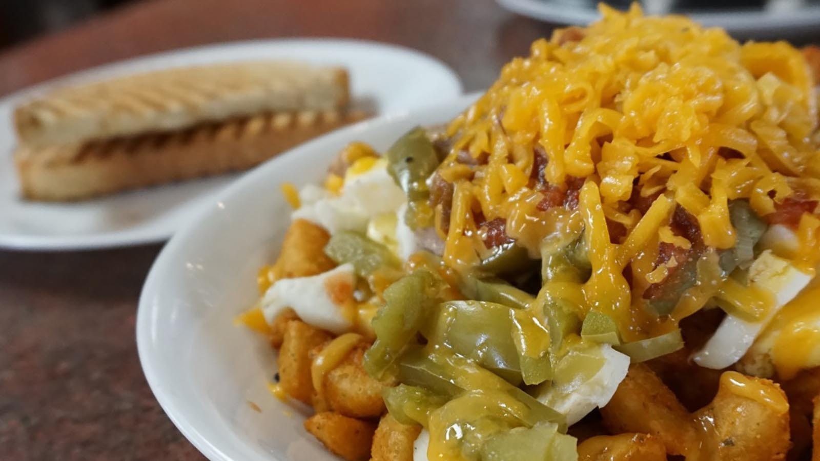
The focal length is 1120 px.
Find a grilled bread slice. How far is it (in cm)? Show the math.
Pixel: (165, 154)
Opposite edges: (20, 181), (362, 117)
Span in pixels = √((362 - 20)² + (181 - 117)²) = 348 px
Real span ≈ 13.4 cm
Depth = focal length × real span / span in pixels = 1120 × 13.4 / 348 = 43.1 cm
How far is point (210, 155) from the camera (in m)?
0.431
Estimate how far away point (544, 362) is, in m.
0.207
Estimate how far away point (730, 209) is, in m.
0.211
